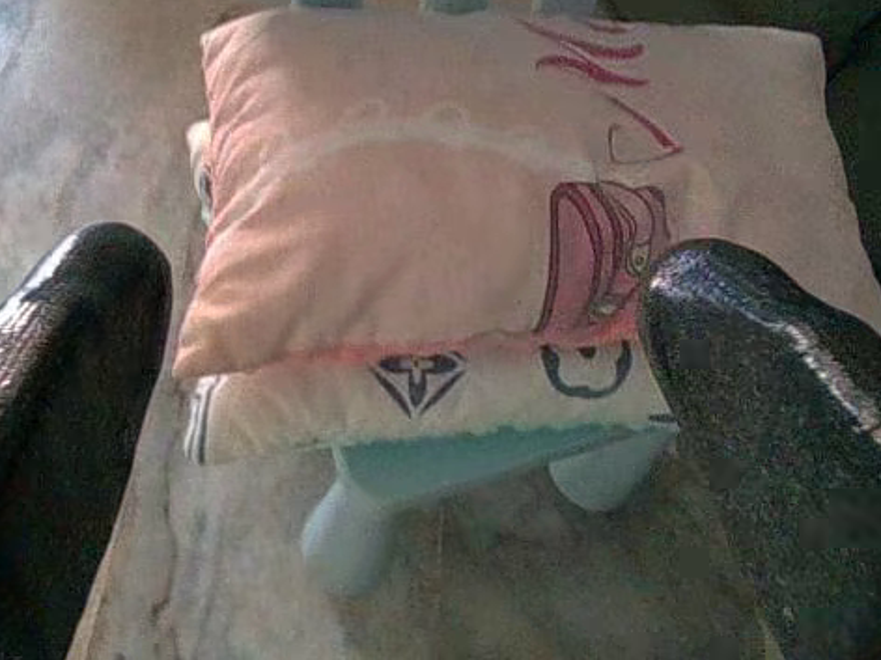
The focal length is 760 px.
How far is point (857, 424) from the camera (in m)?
0.065
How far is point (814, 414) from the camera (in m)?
0.070
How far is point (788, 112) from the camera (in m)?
0.459
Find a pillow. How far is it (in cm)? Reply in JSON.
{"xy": [435, 183], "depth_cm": 37.7}
